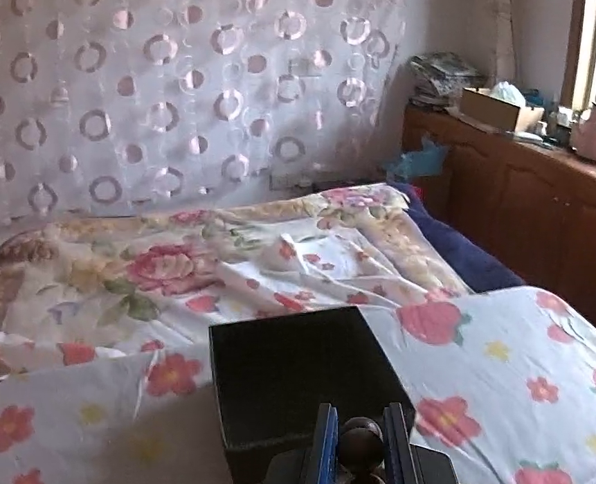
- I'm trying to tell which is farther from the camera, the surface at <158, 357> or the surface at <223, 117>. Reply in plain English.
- Of the surface at <158, 357> and the surface at <223, 117>, the more remote from the camera is the surface at <223, 117>.
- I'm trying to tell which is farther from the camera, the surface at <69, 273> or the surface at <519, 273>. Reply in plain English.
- Of the surface at <69, 273> and the surface at <519, 273>, the more remote from the camera is the surface at <519, 273>.
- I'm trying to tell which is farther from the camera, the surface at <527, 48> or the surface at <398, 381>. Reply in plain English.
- Of the surface at <527, 48> and the surface at <398, 381>, the more remote from the camera is the surface at <527, 48>.
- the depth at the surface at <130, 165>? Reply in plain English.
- The depth of the surface at <130, 165> is 1.89 m.
